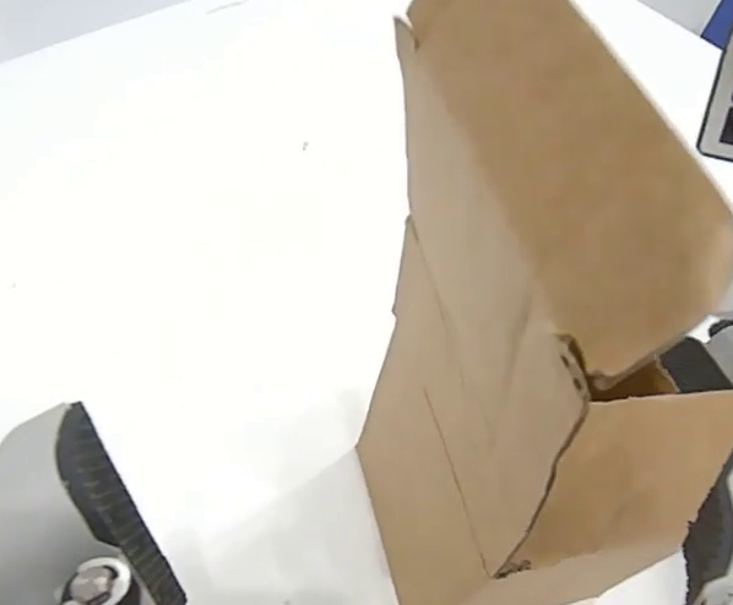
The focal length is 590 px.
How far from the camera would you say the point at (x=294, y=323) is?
26.5 cm

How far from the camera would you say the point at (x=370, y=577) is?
19.4 cm

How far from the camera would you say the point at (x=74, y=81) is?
35.1 cm

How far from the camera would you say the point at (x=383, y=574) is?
19.5 cm

